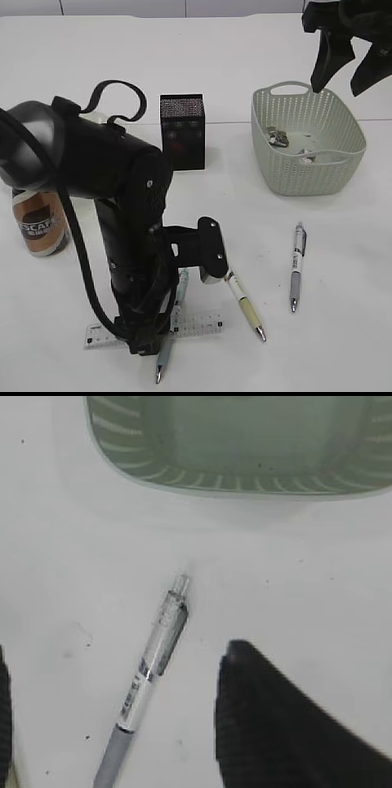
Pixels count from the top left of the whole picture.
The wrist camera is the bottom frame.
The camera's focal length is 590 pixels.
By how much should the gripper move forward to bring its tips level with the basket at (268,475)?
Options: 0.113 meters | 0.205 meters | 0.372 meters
0.205 meters

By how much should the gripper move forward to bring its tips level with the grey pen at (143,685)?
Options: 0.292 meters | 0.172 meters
0.172 meters

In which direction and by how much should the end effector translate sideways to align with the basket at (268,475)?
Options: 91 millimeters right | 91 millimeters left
91 millimeters right

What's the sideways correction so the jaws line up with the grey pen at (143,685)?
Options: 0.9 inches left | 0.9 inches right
0.9 inches right

